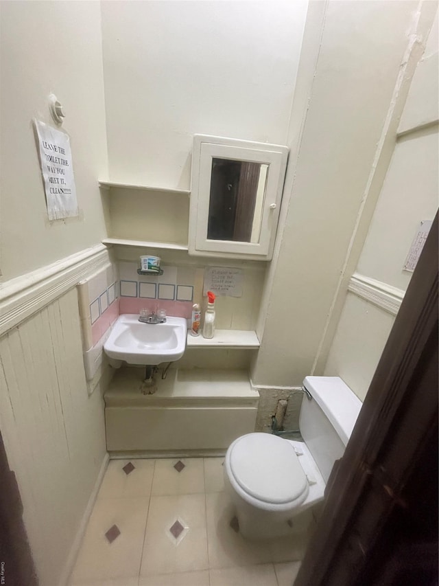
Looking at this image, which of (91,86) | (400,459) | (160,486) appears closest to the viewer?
(400,459)

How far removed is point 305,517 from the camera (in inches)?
45.3

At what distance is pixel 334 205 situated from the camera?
3.65 feet

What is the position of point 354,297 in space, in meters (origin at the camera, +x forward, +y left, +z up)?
(1.18, -0.67, -0.02)

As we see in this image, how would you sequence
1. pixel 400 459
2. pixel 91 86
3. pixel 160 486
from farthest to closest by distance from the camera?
1. pixel 160 486
2. pixel 91 86
3. pixel 400 459

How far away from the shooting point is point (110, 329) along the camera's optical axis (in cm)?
131

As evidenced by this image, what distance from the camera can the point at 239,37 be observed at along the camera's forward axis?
1.09 m

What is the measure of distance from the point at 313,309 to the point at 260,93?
3.66 ft

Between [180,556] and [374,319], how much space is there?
54.1 inches

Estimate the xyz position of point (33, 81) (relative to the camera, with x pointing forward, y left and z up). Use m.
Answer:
(0.65, 0.51, 0.58)

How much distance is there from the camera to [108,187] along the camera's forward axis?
48.3 inches

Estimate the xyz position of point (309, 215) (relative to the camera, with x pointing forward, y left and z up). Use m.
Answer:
(1.13, -0.43, 0.37)

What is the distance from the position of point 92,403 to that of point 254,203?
1279mm

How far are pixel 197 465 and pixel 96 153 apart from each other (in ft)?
5.85

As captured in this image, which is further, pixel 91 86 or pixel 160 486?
pixel 160 486

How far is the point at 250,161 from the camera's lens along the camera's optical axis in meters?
1.15

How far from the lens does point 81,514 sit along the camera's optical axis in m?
1.09

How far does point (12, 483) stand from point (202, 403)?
982 mm

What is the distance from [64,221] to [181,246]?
559 millimetres

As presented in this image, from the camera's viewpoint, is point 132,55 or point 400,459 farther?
point 132,55

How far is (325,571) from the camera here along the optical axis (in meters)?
0.43

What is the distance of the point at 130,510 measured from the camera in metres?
1.22

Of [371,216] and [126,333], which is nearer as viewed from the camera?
[371,216]
